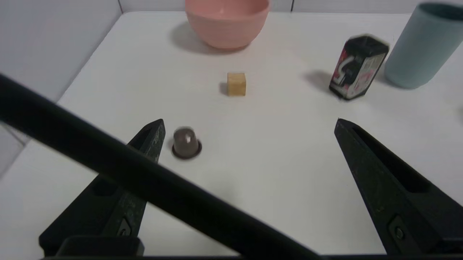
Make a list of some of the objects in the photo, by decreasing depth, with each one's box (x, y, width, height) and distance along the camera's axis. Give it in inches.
pink bowl: [186, 0, 83, 49], 14.0 in
small wooden cube: [227, 73, 19, 23], 12.7 in
light blue cup: [385, 3, 78, 86], 11.5 in
black box: [330, 35, 59, 65], 11.3 in
gray knob: [172, 127, 30, 32], 10.0 in

